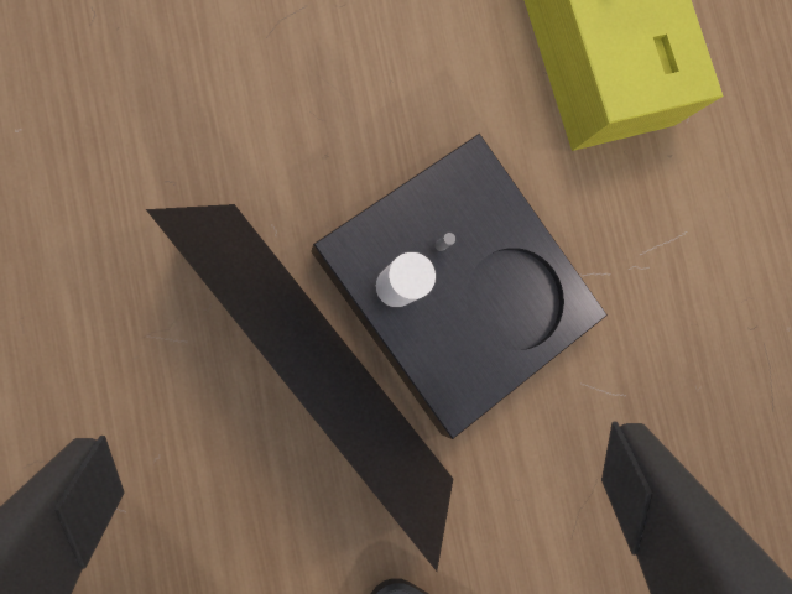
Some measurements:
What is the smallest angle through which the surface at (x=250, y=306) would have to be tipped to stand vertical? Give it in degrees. 27
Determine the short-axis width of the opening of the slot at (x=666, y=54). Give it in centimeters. 0.6
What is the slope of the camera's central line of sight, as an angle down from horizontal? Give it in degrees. 78
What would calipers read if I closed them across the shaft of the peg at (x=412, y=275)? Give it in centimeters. 1.5
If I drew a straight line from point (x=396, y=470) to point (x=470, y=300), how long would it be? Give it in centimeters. 6.8
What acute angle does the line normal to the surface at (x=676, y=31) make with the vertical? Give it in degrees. 0
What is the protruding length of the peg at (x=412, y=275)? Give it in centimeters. 2.7
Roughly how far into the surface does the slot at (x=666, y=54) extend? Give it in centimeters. 0.4
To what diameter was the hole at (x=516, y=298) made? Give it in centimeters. 3.8
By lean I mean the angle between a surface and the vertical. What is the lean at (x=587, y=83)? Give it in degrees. 0
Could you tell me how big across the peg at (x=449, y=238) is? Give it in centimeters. 0.4
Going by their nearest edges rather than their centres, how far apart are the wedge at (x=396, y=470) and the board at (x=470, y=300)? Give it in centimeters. 0.7
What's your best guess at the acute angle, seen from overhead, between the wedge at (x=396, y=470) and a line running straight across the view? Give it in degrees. 51
